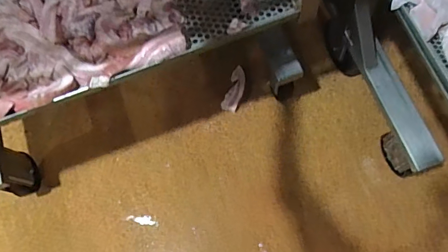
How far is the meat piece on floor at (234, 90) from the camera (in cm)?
138.2
